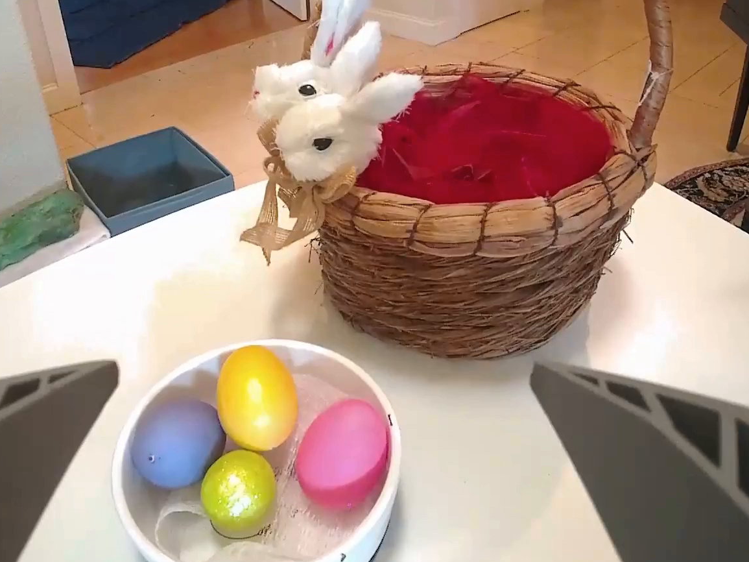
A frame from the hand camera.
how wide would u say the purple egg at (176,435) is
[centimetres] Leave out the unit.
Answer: 4
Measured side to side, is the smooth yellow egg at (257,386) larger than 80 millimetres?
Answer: no
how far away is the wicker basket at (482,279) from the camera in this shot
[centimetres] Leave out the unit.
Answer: 35
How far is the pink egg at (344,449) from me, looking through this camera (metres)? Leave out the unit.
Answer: 0.29
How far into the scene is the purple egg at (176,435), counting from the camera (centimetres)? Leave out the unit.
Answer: 29
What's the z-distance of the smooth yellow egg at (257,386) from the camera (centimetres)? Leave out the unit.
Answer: 31
